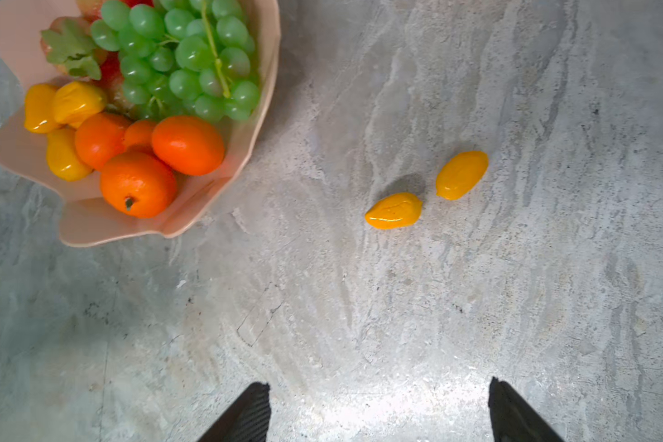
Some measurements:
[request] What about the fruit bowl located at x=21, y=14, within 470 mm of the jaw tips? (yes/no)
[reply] yes
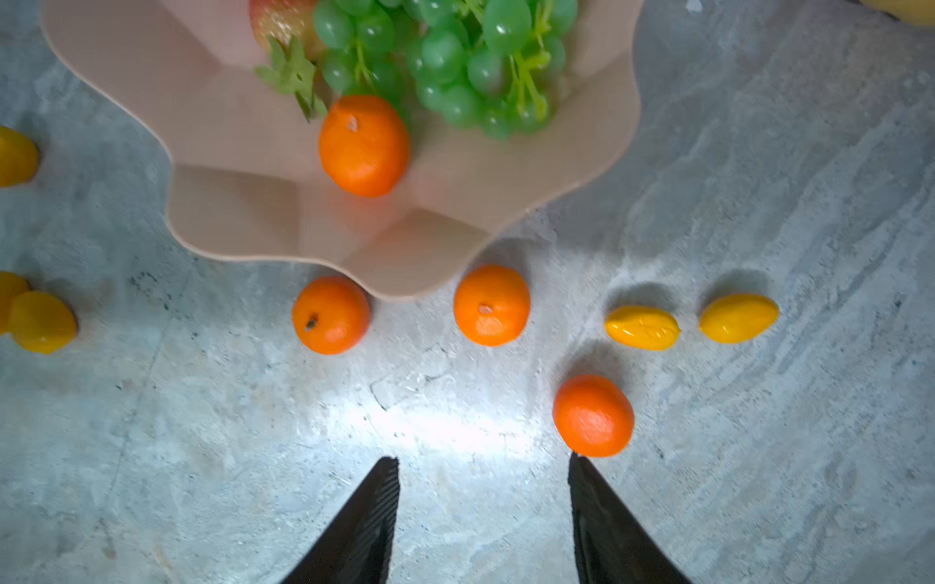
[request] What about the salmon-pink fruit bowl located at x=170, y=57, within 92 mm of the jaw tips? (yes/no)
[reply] no
